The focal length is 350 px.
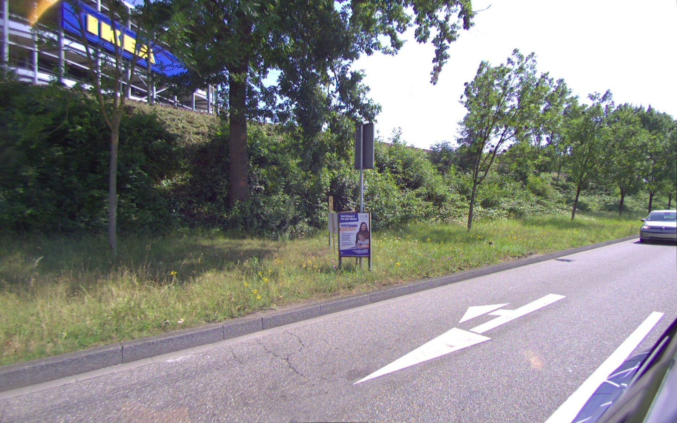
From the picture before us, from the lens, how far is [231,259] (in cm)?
766

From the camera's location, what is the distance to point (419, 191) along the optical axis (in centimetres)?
1905

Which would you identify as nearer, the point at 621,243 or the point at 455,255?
the point at 455,255

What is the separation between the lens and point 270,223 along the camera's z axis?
11.8 metres

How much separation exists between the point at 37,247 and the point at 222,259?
3739 mm

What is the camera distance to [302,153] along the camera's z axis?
8.14m

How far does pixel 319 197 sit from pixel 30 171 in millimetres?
8822

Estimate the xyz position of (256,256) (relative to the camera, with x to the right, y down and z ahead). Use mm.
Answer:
(-1811, 1103, 8202)

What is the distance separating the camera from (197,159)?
52.7ft

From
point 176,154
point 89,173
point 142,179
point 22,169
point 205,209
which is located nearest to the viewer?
point 22,169

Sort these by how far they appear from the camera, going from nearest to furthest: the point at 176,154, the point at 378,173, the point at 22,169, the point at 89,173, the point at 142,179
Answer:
the point at 22,169, the point at 89,173, the point at 142,179, the point at 176,154, the point at 378,173

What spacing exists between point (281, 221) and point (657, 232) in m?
16.2

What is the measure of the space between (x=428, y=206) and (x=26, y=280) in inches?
630

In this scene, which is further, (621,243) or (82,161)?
(621,243)

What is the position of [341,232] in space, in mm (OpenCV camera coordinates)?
(146, 494, 7188)

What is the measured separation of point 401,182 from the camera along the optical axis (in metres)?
20.3

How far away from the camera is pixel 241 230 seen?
37.7 feet

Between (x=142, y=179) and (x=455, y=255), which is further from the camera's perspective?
(x=142, y=179)

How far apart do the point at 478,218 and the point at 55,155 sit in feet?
60.7

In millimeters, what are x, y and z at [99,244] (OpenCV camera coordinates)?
(-5328, 806, 7940)

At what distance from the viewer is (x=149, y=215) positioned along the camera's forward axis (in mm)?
10655

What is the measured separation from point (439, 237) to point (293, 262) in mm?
7324

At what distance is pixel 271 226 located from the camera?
39.5ft
